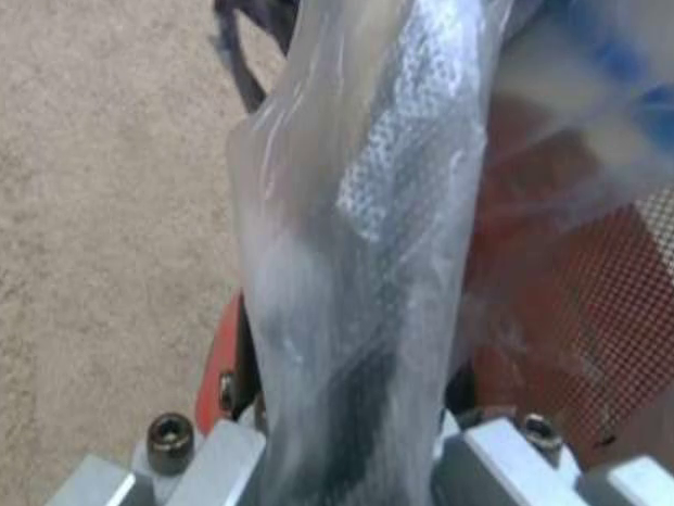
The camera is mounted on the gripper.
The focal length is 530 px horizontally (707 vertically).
Q1. Estimate the camera's range to pixel 13,100. I need it in centimetres. A rough figure will do. Reply in plain English.
A1. The camera is separated from pixel 13,100 by 41 cm.

Q2. Which one is more in the foreground, pixel 574,228 or pixel 239,453? Reply in plain English.
A2. In this photo, of pixel 574,228 and pixel 239,453, the one closer to the camera is pixel 239,453.

Q3. Is pixel 615,137 farther from the camera than pixel 205,200? Write 1 for yes and 0 for no.
A3. 0

Q4. Measured from the camera, is pixel 645,211 farther than pixel 26,346? Write 1 for yes and 0 for no.
A4. 0

Q5. Checking: how far is pixel 645,211 from pixel 26,346? I need it in centimetres. A rough figure will do. Reply in plain English.
A5. Measured point to point, pixel 645,211 and pixel 26,346 are 38 cm apart.

